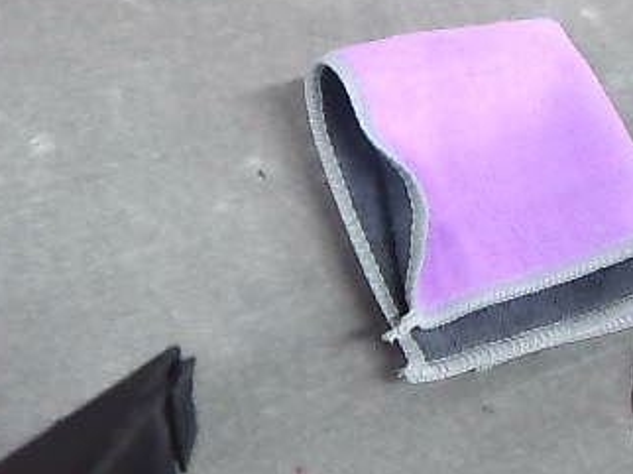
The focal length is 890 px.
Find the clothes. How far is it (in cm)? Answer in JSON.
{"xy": [504, 191], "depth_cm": 34.9}
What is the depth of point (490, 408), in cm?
31.8
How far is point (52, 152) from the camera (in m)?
0.332
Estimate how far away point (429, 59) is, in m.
0.363
